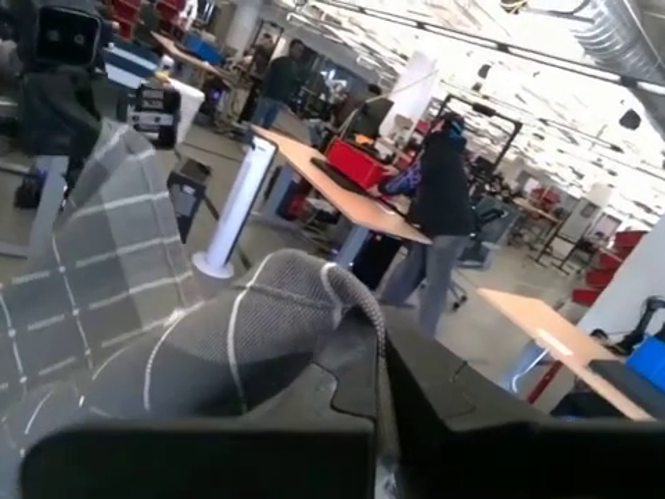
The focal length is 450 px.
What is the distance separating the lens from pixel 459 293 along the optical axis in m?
4.747

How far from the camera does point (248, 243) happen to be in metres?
3.213

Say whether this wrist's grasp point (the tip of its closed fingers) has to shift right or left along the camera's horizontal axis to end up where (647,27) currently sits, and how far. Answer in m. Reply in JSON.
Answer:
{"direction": "right", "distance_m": 2.424}

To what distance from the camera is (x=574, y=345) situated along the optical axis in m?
2.399

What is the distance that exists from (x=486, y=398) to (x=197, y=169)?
8.757ft

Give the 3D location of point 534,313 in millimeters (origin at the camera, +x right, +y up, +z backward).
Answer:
(1182, -377, -2621)

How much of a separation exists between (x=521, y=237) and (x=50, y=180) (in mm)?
4462

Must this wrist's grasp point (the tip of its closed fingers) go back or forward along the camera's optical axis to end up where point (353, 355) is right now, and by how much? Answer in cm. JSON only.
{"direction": "back", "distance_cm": 3.6}

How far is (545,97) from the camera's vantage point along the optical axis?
181.37 inches

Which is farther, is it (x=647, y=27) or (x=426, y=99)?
(x=426, y=99)

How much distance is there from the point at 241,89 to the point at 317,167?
2.145 m

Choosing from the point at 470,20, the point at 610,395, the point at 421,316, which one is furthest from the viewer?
the point at 470,20

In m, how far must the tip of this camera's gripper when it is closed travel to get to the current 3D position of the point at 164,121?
0.359

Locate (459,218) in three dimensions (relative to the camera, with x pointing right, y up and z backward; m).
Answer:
(0.849, 0.210, -2.999)

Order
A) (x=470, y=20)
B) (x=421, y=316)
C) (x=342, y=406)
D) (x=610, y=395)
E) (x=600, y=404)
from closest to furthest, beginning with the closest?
(x=342, y=406), (x=610, y=395), (x=600, y=404), (x=421, y=316), (x=470, y=20)

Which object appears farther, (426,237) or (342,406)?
(426,237)

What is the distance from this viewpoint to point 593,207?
471.1 cm

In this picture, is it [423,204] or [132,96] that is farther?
[423,204]

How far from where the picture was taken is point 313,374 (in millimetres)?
67

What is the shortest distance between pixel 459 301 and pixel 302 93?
2716 mm

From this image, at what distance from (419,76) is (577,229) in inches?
91.94

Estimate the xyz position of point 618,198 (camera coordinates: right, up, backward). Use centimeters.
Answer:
(296.1, 52.4, -461.7)

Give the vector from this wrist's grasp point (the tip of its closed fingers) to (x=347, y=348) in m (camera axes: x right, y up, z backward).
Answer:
(-0.007, 0.001, 0.033)

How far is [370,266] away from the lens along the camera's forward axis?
349.4 centimetres

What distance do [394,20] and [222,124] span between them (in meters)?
2.134

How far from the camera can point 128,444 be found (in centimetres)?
3.3

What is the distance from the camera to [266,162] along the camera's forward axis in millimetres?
2566
